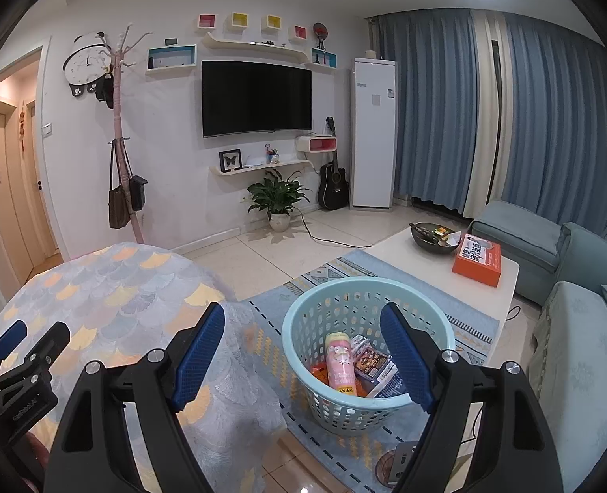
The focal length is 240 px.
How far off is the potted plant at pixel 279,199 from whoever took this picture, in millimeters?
2023 millimeters
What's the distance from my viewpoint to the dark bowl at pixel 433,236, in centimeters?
104.5 centimeters
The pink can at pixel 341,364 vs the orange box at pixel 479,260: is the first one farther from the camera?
No
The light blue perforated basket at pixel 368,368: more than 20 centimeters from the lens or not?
Yes
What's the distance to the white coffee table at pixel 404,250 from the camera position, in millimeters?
1054 millimeters
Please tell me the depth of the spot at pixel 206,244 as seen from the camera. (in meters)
1.962 meters
